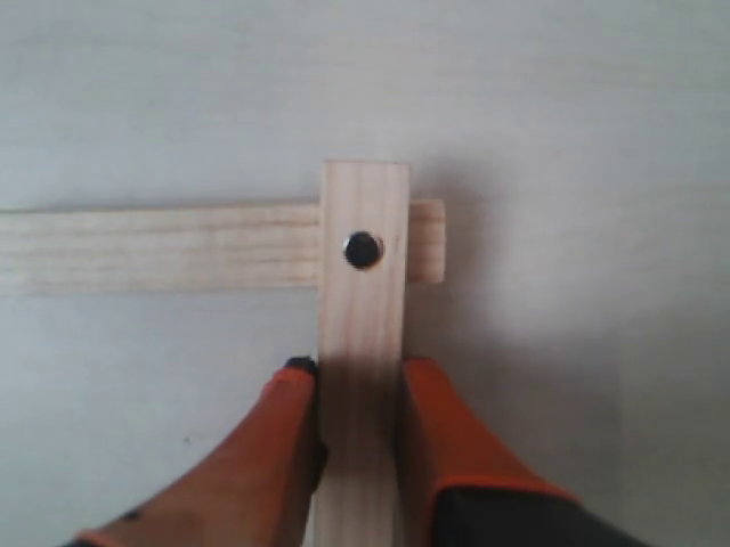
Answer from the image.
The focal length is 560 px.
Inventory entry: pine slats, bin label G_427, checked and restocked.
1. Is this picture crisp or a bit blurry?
It is a bit blurry, with soft edges and little fine detail.
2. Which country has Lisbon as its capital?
Portugal
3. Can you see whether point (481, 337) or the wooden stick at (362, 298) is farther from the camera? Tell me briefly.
Point (481, 337) is further.
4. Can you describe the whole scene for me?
Two flat strips of pale wood cross each other over a light-coloured surface, with a dark round spot where they overlap. Orange and black gripper fingers reach in from the bottom, one on either side of the upright strip. Soft shadows fall on the surface to the right.
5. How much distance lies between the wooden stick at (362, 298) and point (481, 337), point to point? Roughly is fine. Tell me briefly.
Estimated: 4 centimetres.
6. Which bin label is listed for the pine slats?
G_427
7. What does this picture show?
It shows an orange and black gripper around one of two crossed pale wooden strips above a light surface.
